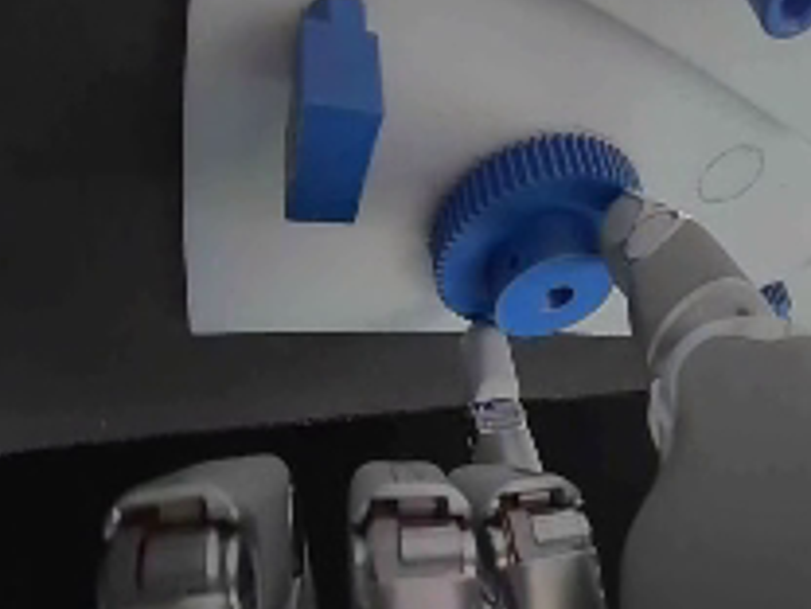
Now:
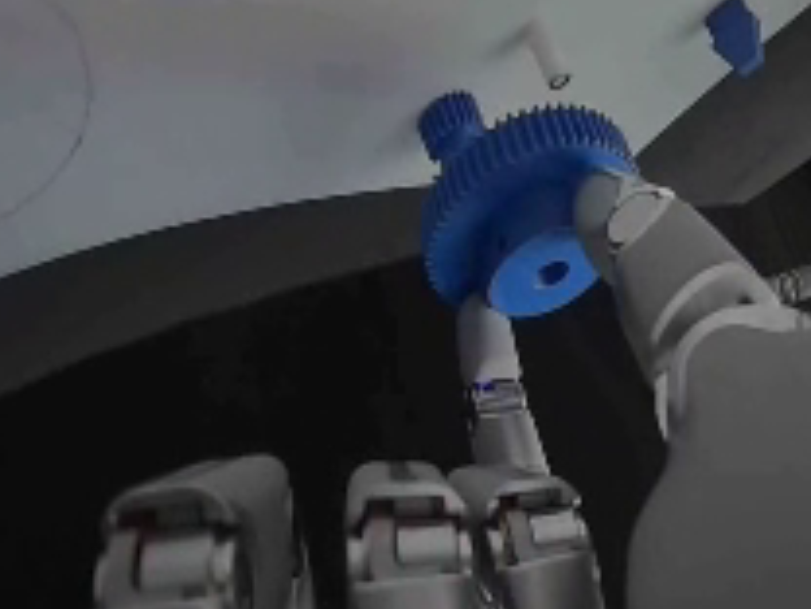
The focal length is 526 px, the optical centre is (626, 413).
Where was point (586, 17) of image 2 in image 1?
out of view
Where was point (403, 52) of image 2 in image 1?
[765, 255]
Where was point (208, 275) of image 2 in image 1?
[573, 373]
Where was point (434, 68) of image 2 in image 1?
[774, 266]
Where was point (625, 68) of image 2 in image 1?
out of view
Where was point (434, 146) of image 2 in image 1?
hidden
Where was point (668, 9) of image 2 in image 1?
out of view
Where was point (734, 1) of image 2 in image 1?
out of view
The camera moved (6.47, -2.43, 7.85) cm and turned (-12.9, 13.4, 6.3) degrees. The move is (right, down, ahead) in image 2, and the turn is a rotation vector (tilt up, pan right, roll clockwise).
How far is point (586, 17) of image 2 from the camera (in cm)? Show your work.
In image 1: out of view, so can't triangulate
Estimated depth ≈ 16.3 cm
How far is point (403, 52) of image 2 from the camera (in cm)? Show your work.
In image 1: (765, 255)
Lens distortion: too large to triangulate
Estimated depth ≈ 12.9 cm
